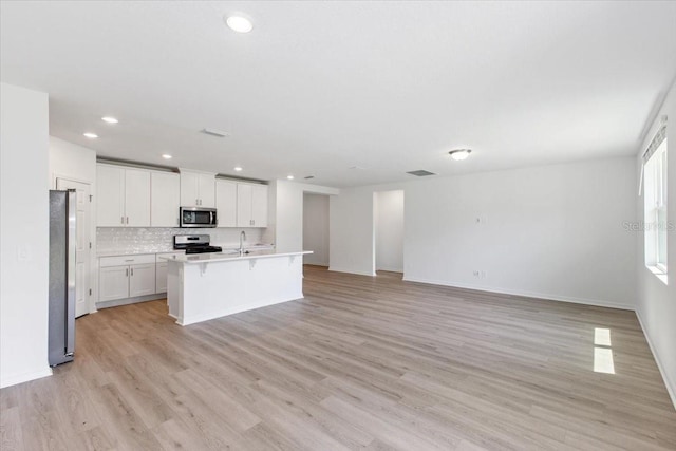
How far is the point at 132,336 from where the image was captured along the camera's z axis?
12.2 feet

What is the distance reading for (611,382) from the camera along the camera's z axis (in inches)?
106

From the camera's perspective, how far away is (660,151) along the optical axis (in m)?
3.41

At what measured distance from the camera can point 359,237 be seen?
8.77 m

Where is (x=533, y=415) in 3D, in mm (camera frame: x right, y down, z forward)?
(1393, 1352, 2199)

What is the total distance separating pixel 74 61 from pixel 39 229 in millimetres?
1493

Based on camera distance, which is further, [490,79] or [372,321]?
[372,321]

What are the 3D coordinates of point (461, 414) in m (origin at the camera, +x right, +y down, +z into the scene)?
(0.88, 1.36, 2.22)

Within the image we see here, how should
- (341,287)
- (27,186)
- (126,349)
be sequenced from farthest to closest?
(341,287) > (126,349) > (27,186)

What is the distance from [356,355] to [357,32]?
2.86 m

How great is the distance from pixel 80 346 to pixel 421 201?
6626 millimetres

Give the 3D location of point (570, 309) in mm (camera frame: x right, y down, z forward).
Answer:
(3768, 1367, 5004)

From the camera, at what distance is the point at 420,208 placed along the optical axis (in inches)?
295

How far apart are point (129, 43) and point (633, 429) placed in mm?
4166

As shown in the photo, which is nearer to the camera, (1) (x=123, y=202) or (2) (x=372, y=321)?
(2) (x=372, y=321)

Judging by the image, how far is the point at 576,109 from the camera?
9.97 ft

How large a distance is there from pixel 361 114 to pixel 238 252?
10.6 ft

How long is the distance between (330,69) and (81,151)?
440 centimetres

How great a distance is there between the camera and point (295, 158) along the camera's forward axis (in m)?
5.29

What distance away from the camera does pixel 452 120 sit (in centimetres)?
338

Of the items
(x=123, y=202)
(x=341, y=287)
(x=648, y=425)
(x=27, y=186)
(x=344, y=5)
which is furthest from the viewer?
(x=341, y=287)

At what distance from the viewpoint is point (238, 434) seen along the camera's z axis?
6.50 ft

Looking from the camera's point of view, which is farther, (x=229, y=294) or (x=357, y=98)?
(x=229, y=294)
